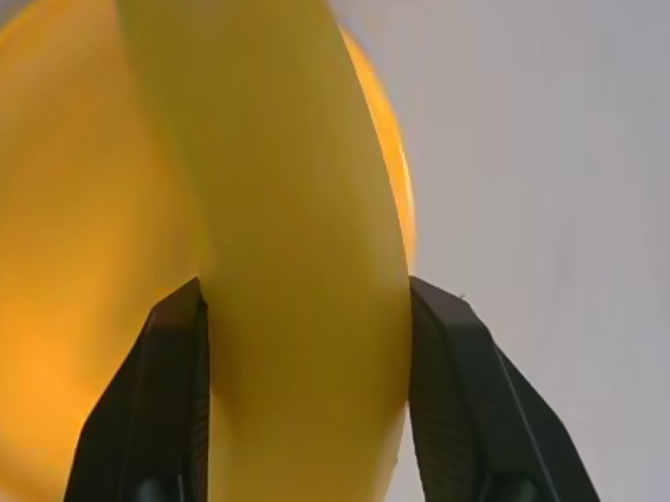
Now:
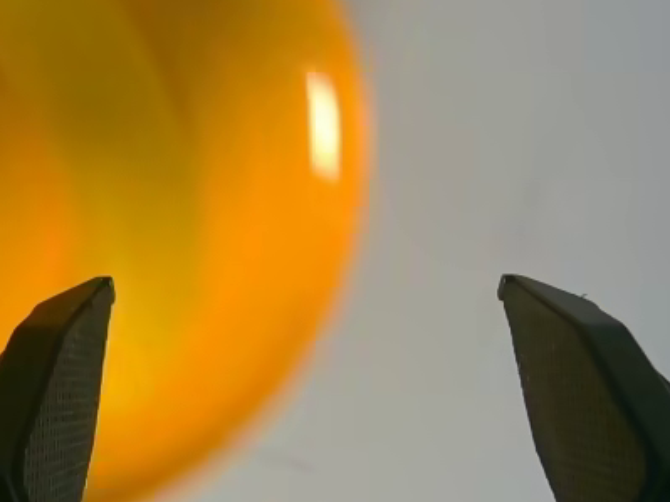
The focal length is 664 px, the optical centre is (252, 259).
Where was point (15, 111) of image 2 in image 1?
[137, 187]
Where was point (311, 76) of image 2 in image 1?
hidden
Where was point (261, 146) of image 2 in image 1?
hidden
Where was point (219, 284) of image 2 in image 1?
hidden
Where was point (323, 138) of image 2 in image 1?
hidden
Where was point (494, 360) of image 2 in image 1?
hidden
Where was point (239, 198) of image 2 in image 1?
hidden
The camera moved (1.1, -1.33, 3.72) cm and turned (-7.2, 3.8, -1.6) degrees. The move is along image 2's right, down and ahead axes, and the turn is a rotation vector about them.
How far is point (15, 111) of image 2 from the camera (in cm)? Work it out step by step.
Same point in image 1: (137, 187)
Lens distortion: small
With the camera's turn undone = (137, 187) rotated by (7.2, -3.8, 1.6) degrees = (91, 95)
Disparity in x = 91 - 15 = 76 px
Pixels from centre = 91 - 252 = -161 px
Depth = (focal length * move right - pixels from centre * move ahead) / disparity = (664 * 1.1 - (-161) * 3.72) / 76 = (730.4 - (-598.92)) / 76 = 1329.32 / 76 = 17.5 cm
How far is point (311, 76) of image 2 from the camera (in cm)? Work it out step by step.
Same point in image 1: hidden, so can't triangulate
Estimated depth ≈ 21.8 cm
